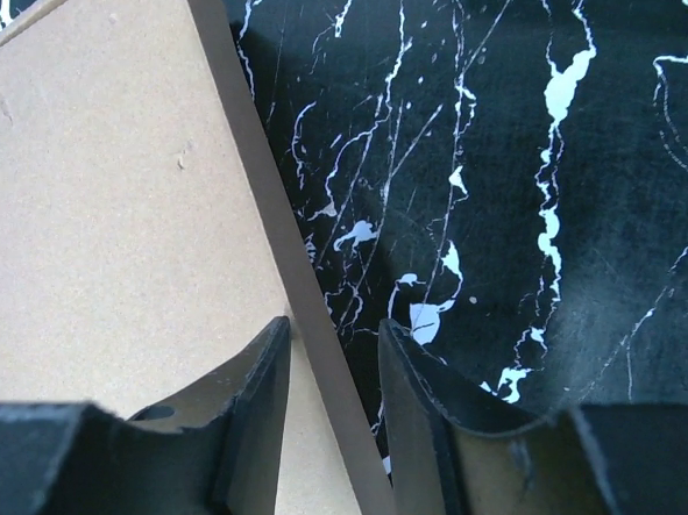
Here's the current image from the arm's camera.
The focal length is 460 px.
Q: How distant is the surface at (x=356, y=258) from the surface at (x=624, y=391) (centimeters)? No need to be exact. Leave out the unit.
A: 12
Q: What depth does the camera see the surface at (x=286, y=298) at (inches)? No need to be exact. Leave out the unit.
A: 6
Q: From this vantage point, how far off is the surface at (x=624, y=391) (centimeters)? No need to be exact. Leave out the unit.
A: 17
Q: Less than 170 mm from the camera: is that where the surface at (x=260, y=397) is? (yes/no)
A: yes
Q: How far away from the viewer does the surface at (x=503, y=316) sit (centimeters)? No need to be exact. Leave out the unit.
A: 19
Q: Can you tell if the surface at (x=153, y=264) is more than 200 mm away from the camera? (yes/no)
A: no
